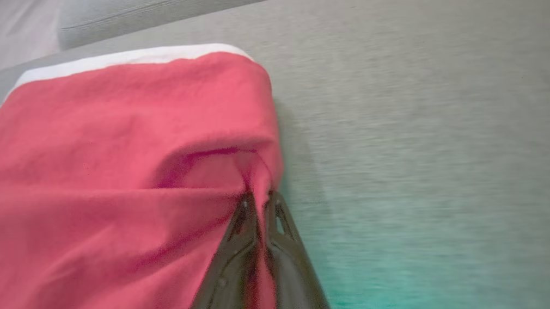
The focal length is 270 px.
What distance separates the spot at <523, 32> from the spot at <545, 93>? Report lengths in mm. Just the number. 47
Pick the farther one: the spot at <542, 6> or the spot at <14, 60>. spot at <14, 60>
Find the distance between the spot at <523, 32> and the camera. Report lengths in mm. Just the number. 145
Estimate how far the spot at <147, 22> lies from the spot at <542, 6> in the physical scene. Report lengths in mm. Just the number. 411
